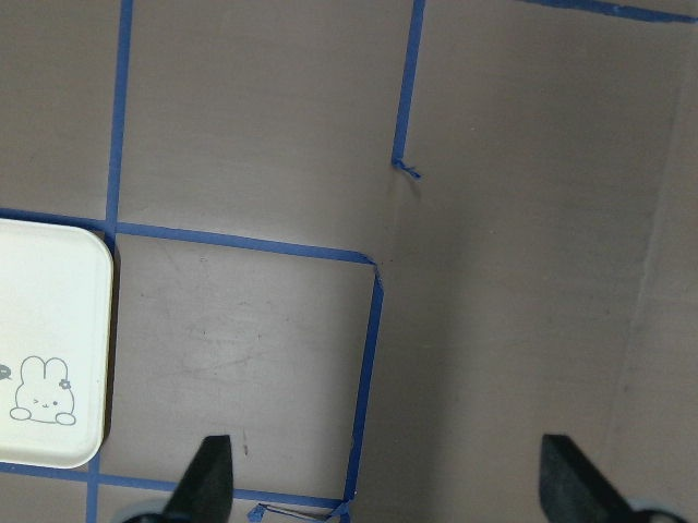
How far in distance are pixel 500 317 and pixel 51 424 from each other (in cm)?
42.4

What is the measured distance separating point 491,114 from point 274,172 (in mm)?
195

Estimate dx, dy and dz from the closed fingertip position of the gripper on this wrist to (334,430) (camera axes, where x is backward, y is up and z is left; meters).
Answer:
(-0.315, -0.100, 0.029)

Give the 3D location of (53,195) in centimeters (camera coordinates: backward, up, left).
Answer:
(-43.8, 5.9, 25.8)

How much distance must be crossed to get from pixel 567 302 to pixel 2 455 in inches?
21.34

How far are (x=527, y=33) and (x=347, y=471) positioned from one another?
42.6cm

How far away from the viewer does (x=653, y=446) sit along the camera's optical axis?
48.7cm

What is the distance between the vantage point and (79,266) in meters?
0.445

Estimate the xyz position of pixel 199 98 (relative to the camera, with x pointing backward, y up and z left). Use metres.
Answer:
(-0.430, 0.140, 0.130)

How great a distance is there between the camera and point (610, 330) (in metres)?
0.469

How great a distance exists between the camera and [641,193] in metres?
0.452

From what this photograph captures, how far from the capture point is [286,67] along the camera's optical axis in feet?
1.405

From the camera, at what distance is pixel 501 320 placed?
464 mm

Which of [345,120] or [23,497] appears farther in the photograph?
[23,497]

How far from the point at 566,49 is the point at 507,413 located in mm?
330

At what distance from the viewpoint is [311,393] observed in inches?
18.48

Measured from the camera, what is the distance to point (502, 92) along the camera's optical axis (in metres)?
0.436

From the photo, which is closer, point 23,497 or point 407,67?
point 407,67

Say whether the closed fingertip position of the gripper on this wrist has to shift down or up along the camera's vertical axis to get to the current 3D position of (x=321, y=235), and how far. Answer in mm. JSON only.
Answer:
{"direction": "up", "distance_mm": 82}

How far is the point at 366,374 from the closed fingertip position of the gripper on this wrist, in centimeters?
31.1

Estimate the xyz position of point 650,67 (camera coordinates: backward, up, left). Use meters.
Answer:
(-0.437, 0.171, -0.259)

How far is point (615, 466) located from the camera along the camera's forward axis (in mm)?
488

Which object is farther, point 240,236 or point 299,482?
point 299,482

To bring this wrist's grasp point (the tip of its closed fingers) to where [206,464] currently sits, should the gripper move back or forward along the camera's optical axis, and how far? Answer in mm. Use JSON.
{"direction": "back", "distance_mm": 34}

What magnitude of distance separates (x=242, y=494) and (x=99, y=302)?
0.732ft
